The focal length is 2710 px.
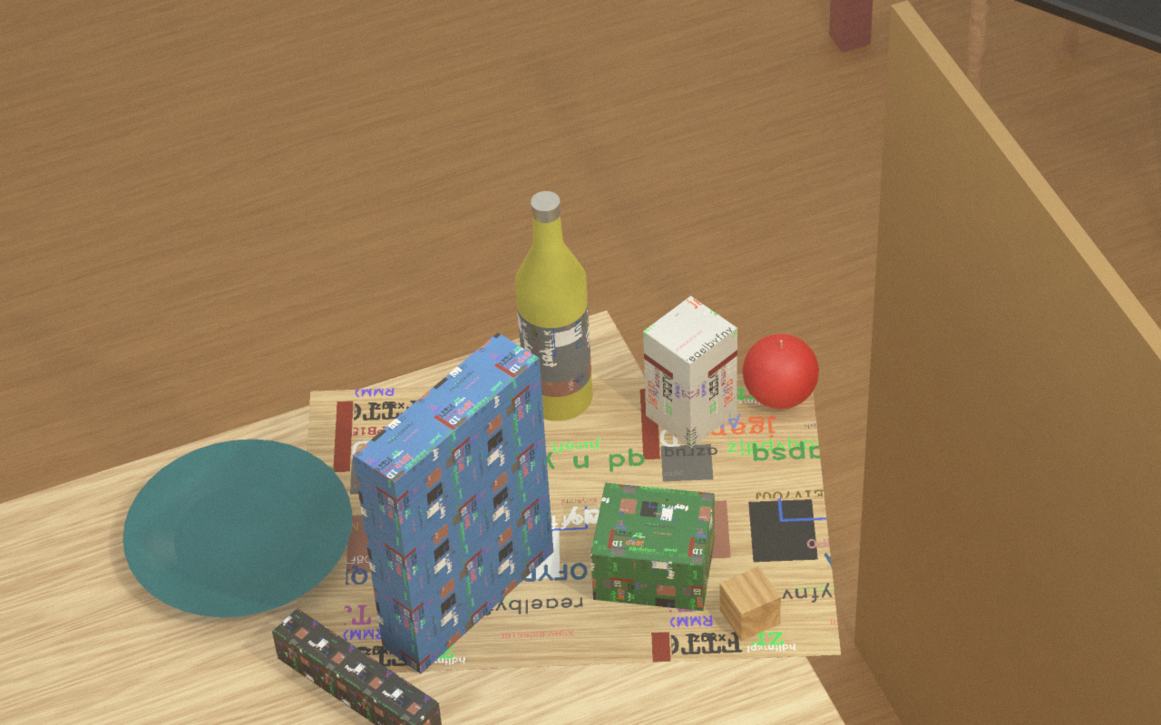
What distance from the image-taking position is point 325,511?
2.90 m

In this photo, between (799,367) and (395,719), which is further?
(799,367)

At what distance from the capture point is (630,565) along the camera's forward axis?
277.0 centimetres

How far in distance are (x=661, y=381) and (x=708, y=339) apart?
0.08m

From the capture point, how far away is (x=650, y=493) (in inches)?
110.94

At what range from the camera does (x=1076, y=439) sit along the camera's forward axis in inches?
111.81

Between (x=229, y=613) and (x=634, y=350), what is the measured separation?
4.914 ft

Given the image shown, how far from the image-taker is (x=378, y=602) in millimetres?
2731

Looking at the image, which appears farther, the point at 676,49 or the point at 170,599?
the point at 676,49

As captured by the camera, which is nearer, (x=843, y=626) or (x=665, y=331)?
(x=665, y=331)

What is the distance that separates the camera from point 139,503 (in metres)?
2.91

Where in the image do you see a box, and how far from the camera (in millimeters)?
[456, 501], 2653 millimeters

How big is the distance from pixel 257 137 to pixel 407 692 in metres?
2.04

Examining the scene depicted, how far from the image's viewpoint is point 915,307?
3.17 metres

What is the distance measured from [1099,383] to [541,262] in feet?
1.93

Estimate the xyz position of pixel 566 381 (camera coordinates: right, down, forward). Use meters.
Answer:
(-0.015, 0.021, 2.948)

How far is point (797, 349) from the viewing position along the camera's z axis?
2.95 m

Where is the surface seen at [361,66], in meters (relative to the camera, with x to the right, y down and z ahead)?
(-0.379, -0.512, 4.687)
